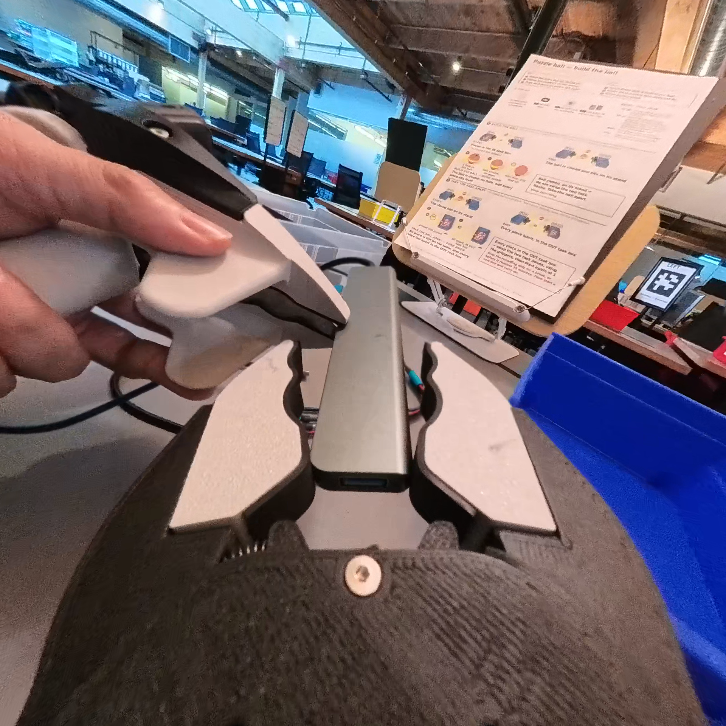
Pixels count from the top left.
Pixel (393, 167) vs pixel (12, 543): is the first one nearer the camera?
No.
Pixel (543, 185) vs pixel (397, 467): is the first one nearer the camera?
No.
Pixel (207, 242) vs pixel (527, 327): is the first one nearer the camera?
Yes.
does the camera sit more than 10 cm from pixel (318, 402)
Yes.
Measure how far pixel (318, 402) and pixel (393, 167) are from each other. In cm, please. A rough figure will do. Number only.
216
